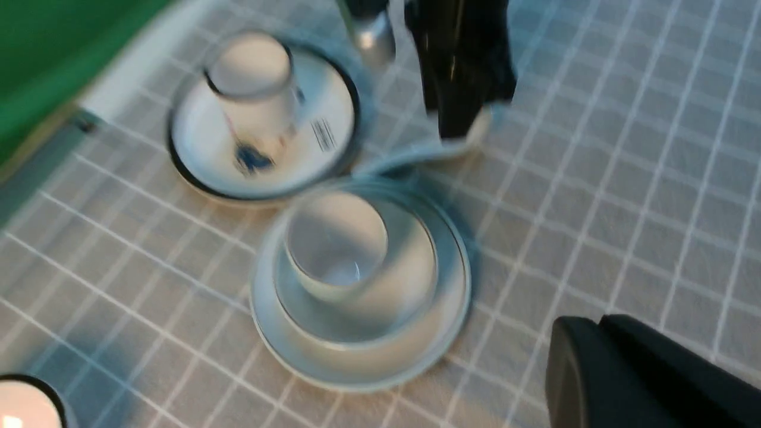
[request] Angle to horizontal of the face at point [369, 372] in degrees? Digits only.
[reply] 20
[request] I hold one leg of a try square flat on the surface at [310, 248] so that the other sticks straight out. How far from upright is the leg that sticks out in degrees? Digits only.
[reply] 54
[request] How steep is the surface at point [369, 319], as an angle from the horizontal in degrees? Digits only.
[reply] 22
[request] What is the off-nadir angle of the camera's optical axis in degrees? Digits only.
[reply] 30
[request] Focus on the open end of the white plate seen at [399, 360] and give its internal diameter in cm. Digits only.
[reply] 17.0
